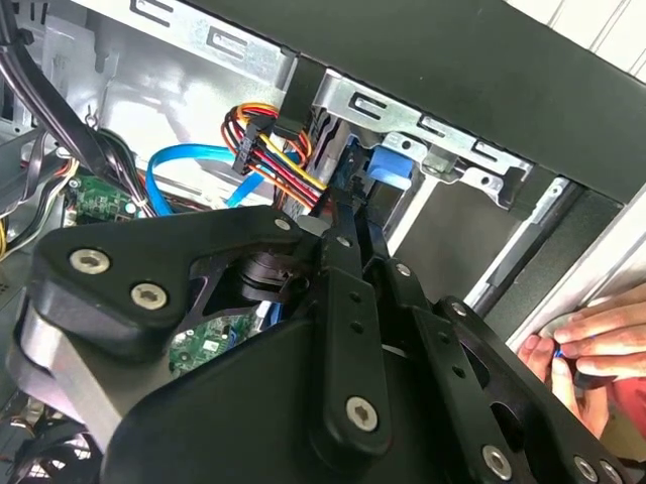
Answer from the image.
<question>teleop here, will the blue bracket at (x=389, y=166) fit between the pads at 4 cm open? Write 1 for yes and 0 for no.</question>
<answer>1</answer>
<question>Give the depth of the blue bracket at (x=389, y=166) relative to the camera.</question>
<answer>Looks like 6.0 in.</answer>
